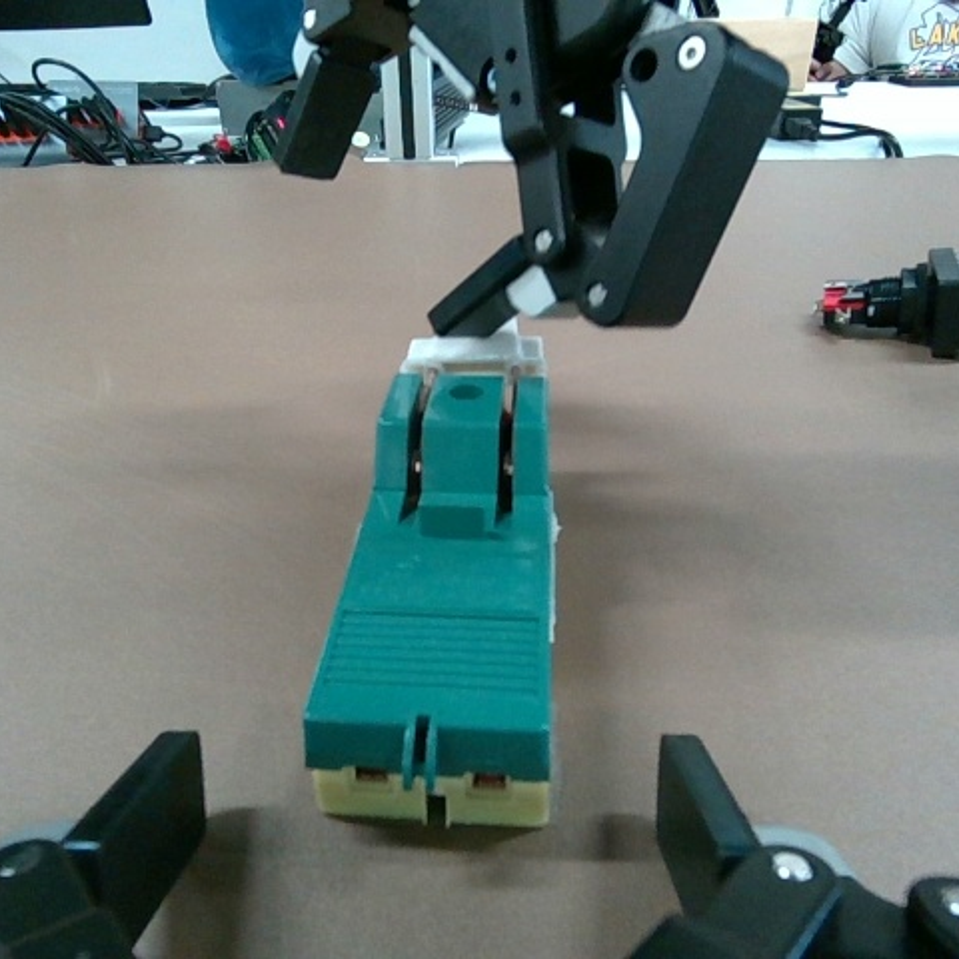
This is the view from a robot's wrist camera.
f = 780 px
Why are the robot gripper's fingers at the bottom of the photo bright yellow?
They aren't yellow; the gripper fingers at the bottom are black.

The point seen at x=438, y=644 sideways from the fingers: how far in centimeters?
right by 0.3cm

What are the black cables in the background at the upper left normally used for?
Carrying power or data

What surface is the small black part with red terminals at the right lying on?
The brown tabletop

